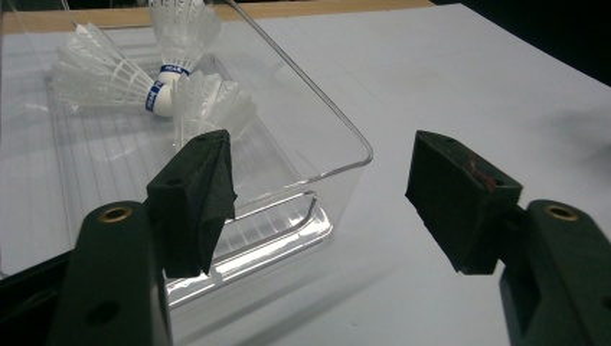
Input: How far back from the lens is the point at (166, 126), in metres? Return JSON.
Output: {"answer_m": 0.255}
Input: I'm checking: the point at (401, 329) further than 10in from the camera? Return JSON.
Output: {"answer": false}
